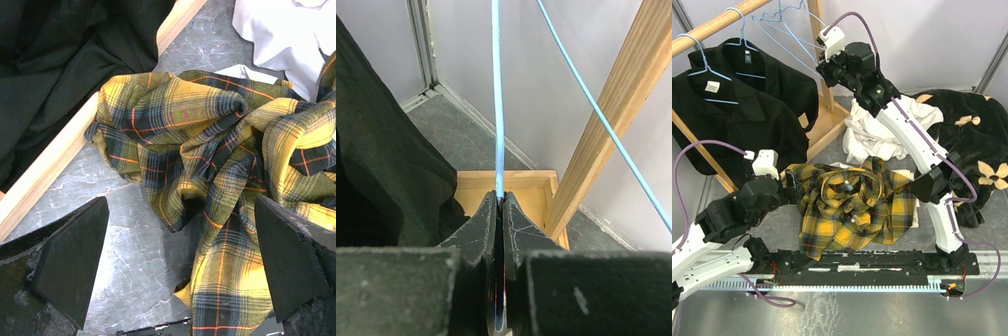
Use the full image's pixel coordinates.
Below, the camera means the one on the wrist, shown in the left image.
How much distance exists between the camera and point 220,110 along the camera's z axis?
24.8cm

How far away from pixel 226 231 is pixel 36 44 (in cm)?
27.3

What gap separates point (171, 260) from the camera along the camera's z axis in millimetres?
353

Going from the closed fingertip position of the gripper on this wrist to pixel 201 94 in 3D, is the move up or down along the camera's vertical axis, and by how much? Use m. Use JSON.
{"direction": "up", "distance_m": 0.089}

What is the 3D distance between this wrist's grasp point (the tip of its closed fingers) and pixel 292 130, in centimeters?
12.7

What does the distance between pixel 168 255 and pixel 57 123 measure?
212mm

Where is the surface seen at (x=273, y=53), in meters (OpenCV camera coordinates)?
(0.147, -0.160, 0.371)

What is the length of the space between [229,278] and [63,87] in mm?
277

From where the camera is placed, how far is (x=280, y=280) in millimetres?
108

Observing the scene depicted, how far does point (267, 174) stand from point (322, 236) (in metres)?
0.169

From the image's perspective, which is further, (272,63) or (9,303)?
(272,63)

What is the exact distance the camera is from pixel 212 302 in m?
0.298

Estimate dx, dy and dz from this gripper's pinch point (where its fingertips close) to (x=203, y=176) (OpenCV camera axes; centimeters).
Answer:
(2.8, -1.1, 11.9)

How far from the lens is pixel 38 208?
34.7 centimetres

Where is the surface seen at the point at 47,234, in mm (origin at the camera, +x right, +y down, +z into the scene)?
(-41, 23, 96)

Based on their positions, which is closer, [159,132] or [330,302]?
[330,302]

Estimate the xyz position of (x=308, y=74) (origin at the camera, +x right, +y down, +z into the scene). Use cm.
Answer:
(19.9, -13.2, 37.2)

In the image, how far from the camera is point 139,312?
1.110 ft

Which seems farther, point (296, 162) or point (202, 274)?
point (202, 274)

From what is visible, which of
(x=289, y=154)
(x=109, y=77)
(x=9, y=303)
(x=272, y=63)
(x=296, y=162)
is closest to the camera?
(x=9, y=303)

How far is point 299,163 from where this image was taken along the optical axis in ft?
0.816

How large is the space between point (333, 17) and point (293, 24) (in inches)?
3.93

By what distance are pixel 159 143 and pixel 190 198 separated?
3.00 inches

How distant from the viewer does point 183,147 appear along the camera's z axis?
10.70 inches

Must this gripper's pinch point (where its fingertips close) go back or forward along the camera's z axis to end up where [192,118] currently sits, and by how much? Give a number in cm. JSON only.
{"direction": "forward", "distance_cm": 11.4}

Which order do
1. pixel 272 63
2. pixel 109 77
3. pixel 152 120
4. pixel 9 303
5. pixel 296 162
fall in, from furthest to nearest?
1. pixel 272 63
2. pixel 109 77
3. pixel 152 120
4. pixel 296 162
5. pixel 9 303

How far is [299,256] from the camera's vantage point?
89mm
